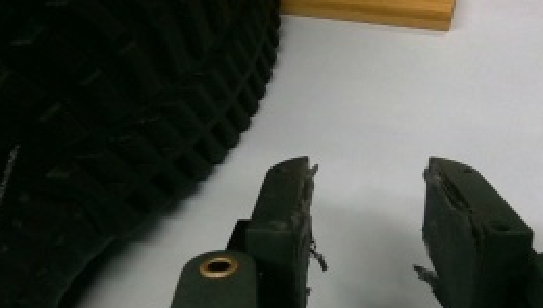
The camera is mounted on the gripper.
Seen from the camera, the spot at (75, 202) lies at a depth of 5 in.
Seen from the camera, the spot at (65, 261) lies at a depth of 5 in.
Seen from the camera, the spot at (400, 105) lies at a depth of 7 in.
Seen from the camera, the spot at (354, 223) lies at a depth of 6 in.
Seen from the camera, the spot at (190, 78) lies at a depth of 6 in.
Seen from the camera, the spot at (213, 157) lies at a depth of 6 in.
